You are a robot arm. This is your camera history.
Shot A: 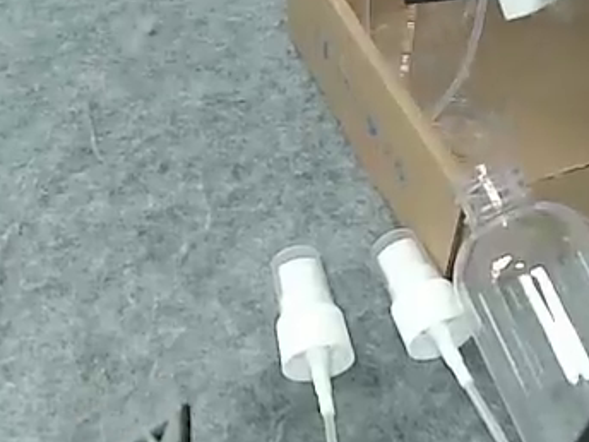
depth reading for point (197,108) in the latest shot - 0.339m
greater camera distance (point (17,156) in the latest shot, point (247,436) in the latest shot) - point (17,156) in the latest shot
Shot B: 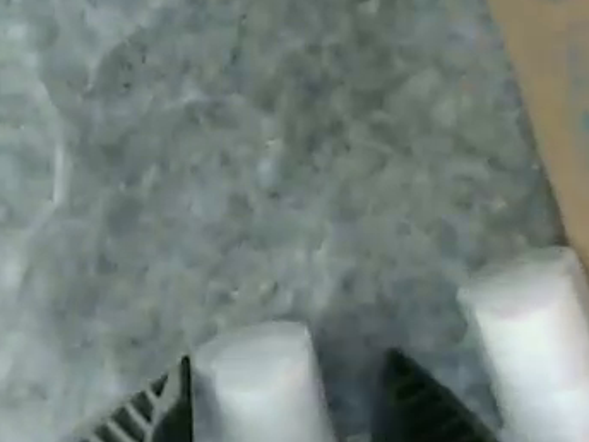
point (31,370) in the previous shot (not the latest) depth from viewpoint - 0.260m
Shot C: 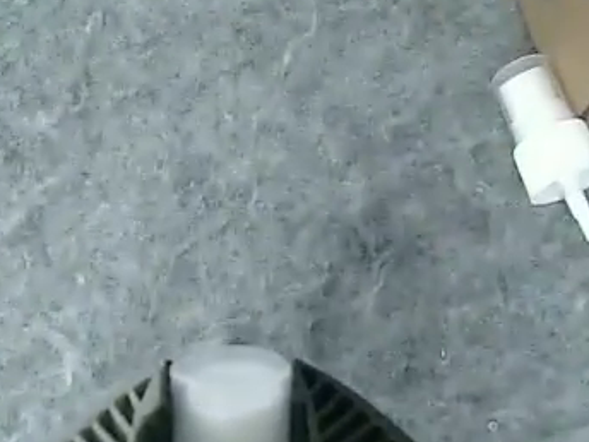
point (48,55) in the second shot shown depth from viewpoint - 0.126m
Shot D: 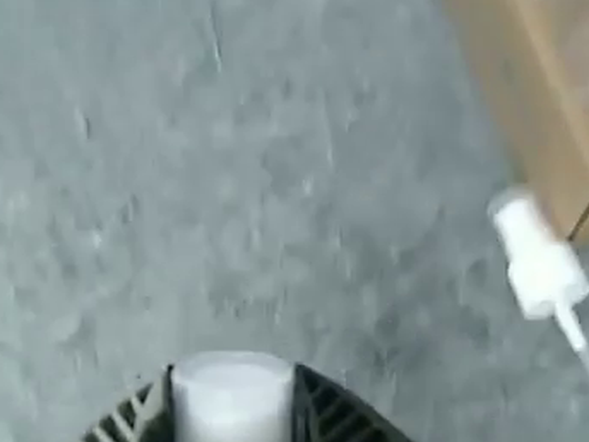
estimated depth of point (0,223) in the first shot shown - 0.306m
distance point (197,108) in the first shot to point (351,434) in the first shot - 0.164m
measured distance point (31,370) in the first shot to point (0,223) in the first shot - 0.073m
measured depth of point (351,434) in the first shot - 0.241m
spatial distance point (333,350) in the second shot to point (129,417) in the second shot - 0.039m
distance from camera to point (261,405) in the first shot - 0.249m
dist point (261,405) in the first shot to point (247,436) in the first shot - 0.012m
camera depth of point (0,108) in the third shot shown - 0.275m
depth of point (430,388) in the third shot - 0.234m
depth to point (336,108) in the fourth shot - 0.331m
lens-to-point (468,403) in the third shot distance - 0.232m
